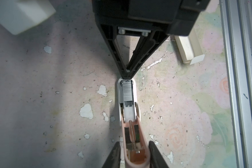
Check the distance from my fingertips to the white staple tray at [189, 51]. Around 0.171 m.
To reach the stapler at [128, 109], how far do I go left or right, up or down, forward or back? 0.007 m left; 0.002 m up; 0.050 m forward.
